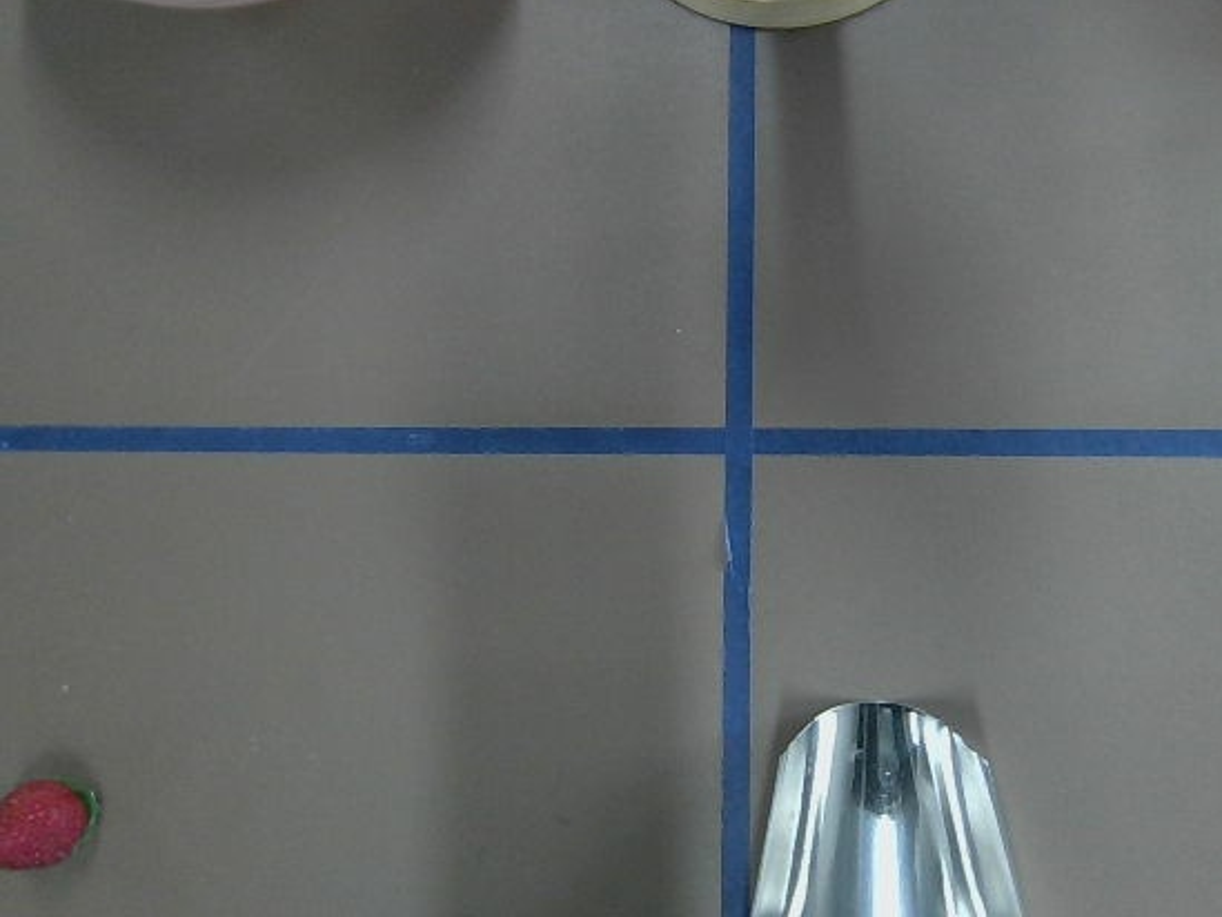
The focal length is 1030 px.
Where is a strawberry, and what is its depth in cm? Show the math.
Position in the image: (47, 815)
Edge pixels: (48, 780), (48, 864)
Apparent span = 864 - 780 = 84 px
True span ≈ 2.9 cm
Depth = focal length * true span / apparent span = 1030 * 2.9 / 84 = 35.6 cm
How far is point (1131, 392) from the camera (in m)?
0.372
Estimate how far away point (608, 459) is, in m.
0.384
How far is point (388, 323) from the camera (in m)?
0.394
